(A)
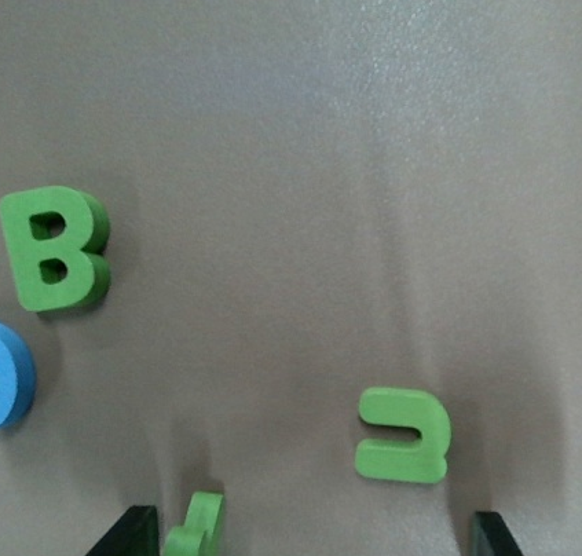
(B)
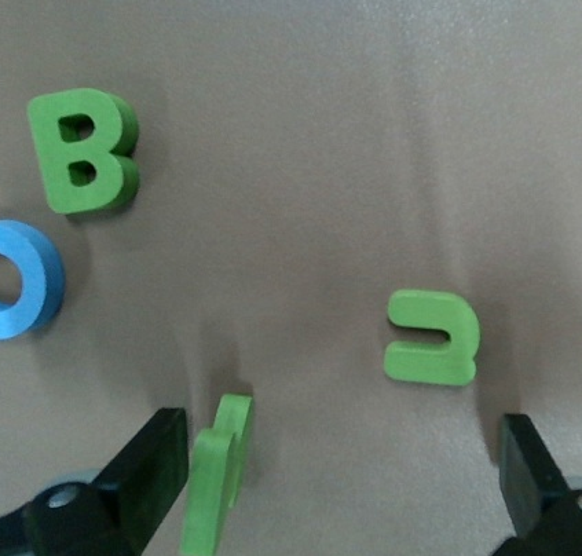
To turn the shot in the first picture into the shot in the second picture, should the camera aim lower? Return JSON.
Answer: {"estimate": "yes"}
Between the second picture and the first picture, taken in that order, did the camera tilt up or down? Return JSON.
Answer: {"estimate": "up"}
